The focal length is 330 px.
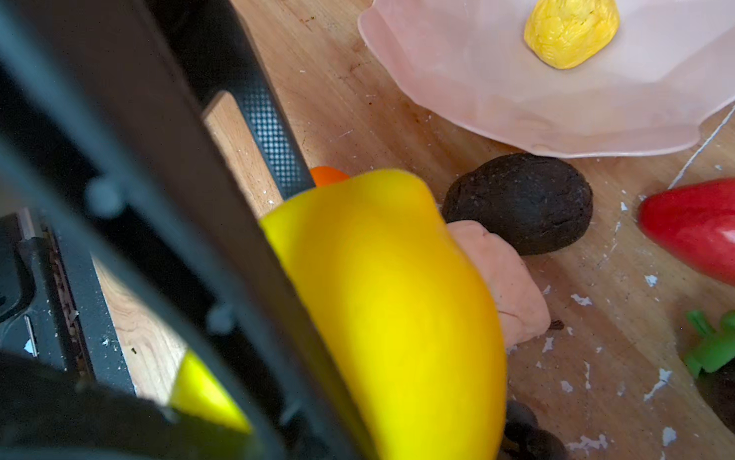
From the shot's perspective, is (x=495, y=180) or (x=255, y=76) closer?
(x=255, y=76)

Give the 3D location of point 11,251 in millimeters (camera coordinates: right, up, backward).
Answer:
(-285, -16, -236)

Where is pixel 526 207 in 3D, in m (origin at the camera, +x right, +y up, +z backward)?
(0.086, 0.012, -0.195)

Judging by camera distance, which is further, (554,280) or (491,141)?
(491,141)

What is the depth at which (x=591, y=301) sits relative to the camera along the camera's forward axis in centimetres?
23.2

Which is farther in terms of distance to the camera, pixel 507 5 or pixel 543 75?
pixel 507 5

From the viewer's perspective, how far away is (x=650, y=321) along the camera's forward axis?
0.228 m

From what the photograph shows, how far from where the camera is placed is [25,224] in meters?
0.248

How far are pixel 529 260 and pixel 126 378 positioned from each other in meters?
0.289

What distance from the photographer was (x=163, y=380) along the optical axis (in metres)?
0.215

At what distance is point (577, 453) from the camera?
20.6 centimetres

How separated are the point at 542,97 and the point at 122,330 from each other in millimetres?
349

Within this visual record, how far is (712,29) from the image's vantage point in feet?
0.782

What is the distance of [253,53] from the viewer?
11.1 cm

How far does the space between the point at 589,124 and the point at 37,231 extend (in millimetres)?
433

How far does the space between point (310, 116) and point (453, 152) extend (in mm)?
120

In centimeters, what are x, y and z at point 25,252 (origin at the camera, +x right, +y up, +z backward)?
(-27.6, -1.7, -24.0)

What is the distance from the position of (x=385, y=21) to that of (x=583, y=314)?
0.747 ft

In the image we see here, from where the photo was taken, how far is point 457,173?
0.258 meters

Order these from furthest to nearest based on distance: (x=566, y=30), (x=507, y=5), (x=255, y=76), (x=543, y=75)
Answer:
(x=507, y=5), (x=543, y=75), (x=566, y=30), (x=255, y=76)

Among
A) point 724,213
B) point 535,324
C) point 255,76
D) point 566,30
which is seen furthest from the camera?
point 566,30

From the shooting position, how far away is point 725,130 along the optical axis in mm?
267

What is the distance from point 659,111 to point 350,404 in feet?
0.884
